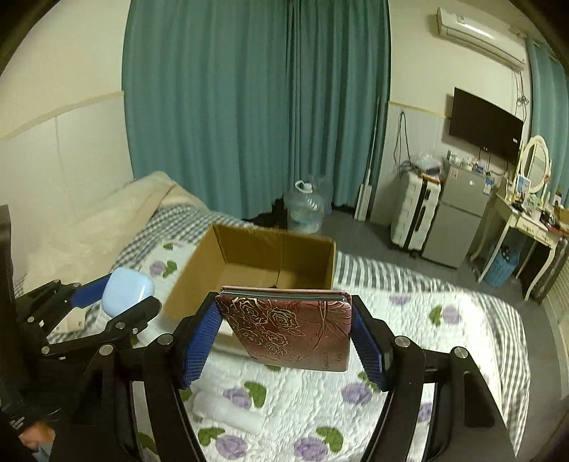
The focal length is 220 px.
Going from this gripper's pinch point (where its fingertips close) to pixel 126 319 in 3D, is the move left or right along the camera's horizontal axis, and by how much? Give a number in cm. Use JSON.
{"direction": "left", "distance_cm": 10.7}

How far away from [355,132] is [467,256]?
64.18 inches

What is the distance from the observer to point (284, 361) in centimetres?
12.6

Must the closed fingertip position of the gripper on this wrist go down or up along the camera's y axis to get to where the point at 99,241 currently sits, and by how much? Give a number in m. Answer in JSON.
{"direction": "up", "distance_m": 0.030}

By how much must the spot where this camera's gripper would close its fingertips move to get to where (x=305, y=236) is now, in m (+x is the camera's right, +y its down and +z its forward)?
(0.034, -0.041, 0.230)

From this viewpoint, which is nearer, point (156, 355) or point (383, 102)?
point (156, 355)

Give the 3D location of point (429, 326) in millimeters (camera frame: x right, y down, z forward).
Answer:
(260, 158, 308)

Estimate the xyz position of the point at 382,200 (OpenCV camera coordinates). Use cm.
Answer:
(93.6, -36.2, 193.3)

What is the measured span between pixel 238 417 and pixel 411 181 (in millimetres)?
1591

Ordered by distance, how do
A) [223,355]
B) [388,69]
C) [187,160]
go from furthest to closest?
[388,69]
[187,160]
[223,355]

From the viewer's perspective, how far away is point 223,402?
227mm

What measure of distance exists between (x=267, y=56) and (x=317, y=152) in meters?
1.07

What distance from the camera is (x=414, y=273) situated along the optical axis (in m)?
0.44

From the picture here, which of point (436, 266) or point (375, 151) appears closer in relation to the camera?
point (436, 266)

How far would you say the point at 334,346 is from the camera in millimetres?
103

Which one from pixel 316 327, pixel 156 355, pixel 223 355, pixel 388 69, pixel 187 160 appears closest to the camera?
pixel 156 355

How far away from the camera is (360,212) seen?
2.09m

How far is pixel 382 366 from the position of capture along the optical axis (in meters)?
0.06

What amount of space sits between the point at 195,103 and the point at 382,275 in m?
1.28

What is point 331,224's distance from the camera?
2.03m

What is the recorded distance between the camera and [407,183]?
137.8cm

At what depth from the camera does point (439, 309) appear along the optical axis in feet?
1.07

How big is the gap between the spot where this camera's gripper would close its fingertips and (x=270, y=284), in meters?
0.29

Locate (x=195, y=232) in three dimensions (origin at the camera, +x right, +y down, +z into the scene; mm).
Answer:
(-232, -16, 539)

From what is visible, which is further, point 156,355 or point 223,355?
point 223,355

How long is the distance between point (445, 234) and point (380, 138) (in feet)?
3.25

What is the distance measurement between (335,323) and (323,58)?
7.467 feet
